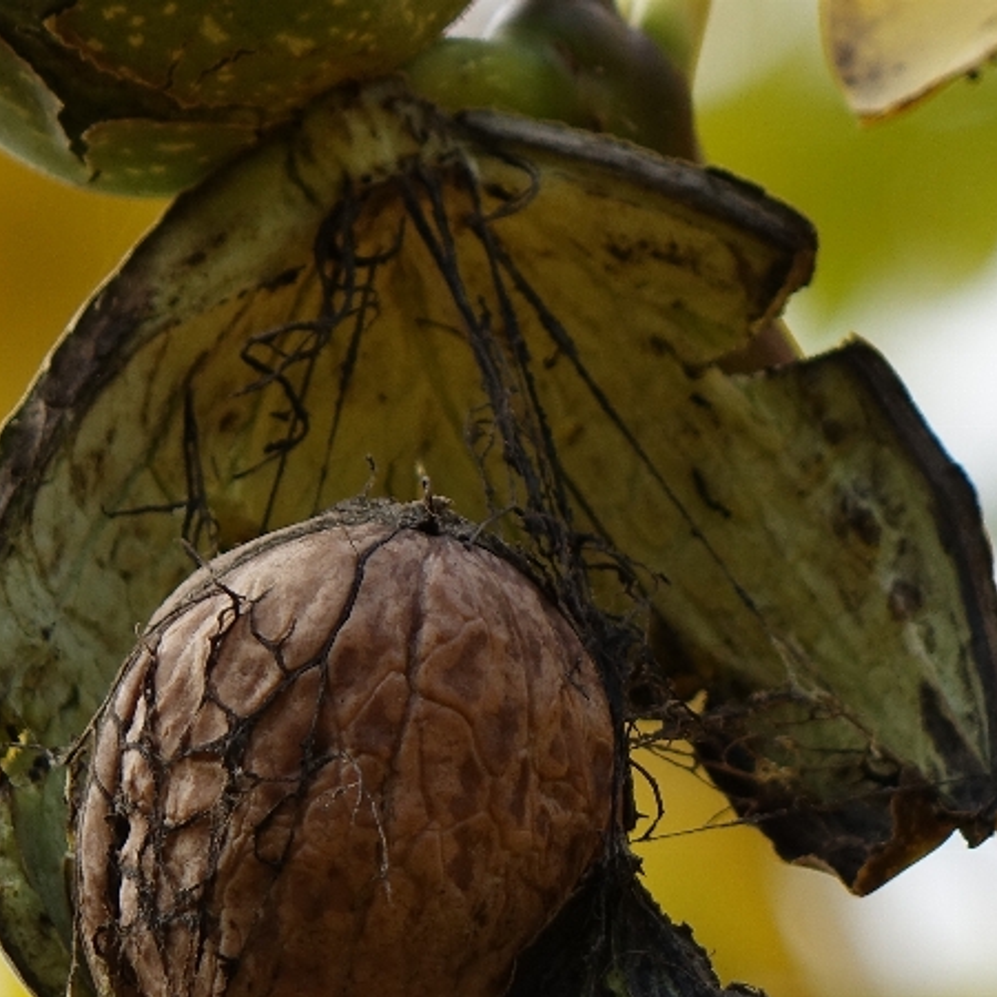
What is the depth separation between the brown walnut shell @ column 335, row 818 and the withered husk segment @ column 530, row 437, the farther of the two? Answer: Around 3.0 cm, I think.
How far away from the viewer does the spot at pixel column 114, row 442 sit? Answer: The spot at pixel column 114, row 442 sits about 20.4 cm away.
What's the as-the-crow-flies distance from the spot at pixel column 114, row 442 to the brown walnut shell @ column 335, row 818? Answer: roughly 3.5 cm
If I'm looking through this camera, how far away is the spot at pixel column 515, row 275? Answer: That's 20.9 cm.
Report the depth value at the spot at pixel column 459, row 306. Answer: 20.6 cm from the camera.
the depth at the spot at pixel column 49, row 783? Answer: It's roughly 20.0 cm from the lens.
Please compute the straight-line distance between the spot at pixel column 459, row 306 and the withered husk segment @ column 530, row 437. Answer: roughly 1.1 cm
